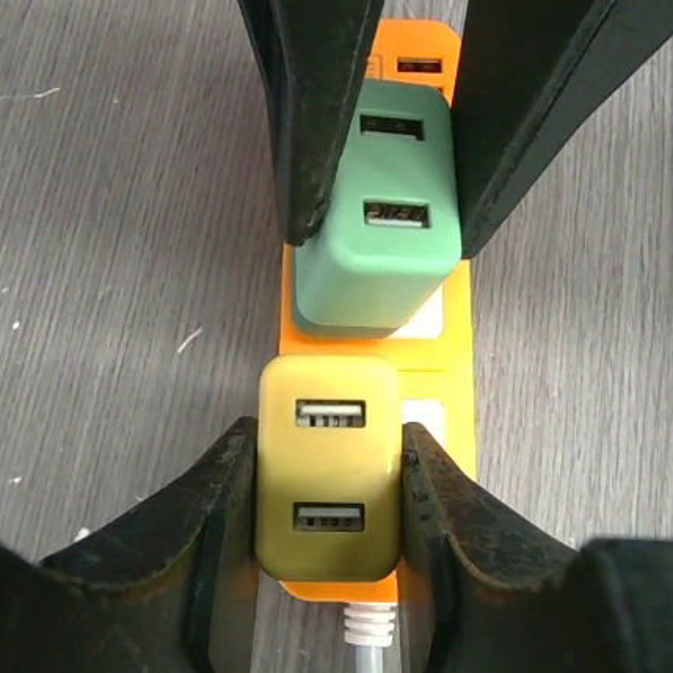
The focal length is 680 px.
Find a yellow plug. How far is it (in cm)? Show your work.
Location: (327, 471)
Edges: (325, 584), (332, 355)
Apparent span = sqrt((332 - 325)^2 + (584 - 355)^2) = 229 px
Real span: about 3.9 cm
Depth = focal length * real span / apparent span = 680 * 3.9 / 229 = 11.6 cm
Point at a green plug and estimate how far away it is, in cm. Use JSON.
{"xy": [377, 210], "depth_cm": 12.4}
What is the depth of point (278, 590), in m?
0.185
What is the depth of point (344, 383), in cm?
12.0
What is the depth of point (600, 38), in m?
0.090
